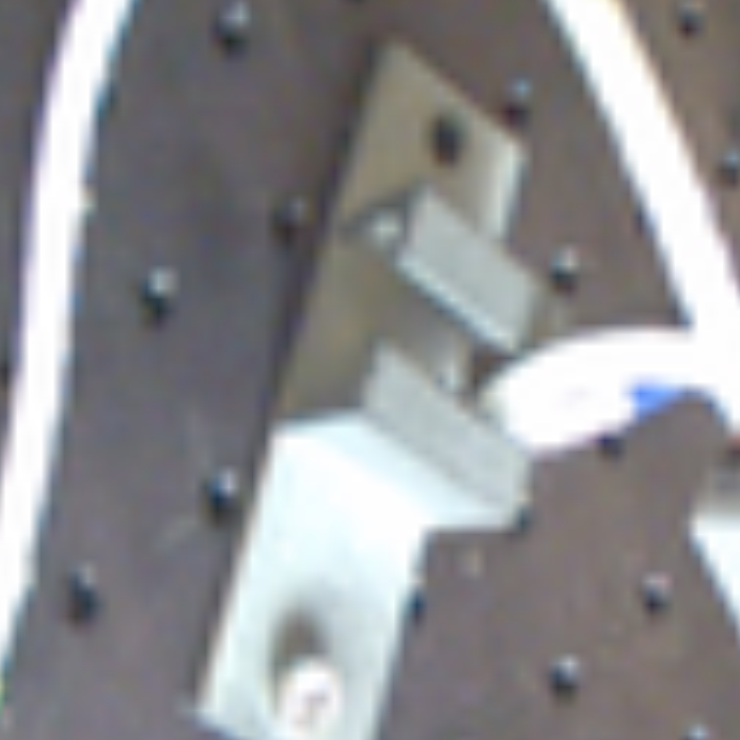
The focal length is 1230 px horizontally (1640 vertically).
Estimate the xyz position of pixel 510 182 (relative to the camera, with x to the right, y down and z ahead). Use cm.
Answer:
(2.4, -2.4, 21.1)

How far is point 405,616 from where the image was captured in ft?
0.656

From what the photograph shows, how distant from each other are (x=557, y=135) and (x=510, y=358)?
0.124 ft

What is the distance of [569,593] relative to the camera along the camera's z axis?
0.710ft

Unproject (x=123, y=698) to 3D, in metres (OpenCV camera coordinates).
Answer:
(-0.036, 0.035, 0.174)

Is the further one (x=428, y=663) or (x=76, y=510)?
(x=428, y=663)

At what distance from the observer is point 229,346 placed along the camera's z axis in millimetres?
187

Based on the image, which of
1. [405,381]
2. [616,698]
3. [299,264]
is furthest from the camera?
[616,698]

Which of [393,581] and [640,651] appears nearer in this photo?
[393,581]

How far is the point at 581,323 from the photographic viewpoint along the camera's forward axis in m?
0.222

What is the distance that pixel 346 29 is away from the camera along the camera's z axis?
7.96 inches

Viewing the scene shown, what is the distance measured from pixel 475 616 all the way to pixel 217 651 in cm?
4.8

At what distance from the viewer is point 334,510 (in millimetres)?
191

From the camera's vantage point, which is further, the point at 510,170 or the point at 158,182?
the point at 510,170

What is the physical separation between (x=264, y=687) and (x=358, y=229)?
0.054m

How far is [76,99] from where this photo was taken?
154mm

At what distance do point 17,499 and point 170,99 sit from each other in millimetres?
52

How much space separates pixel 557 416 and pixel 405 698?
0.141 feet

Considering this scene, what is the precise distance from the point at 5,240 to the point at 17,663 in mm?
45

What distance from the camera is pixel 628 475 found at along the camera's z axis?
0.225m

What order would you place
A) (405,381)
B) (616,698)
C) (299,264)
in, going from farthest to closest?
(616,698), (299,264), (405,381)

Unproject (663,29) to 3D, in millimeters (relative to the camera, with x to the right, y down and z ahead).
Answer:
(58, -52, 239)

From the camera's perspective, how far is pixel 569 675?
217 millimetres
